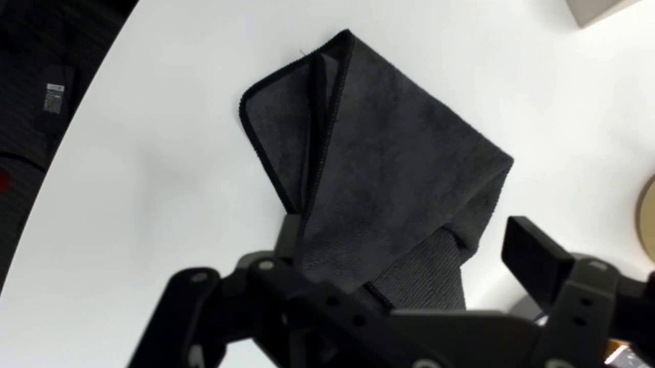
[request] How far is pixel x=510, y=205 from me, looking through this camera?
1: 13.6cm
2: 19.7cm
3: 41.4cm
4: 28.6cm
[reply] 4
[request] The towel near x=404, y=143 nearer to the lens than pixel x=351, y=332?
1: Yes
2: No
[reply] 2
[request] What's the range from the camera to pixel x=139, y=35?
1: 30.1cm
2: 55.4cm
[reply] 1
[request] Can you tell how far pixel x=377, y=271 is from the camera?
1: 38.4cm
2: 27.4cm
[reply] 2
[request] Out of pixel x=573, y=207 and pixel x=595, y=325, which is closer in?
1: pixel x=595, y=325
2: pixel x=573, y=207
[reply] 1
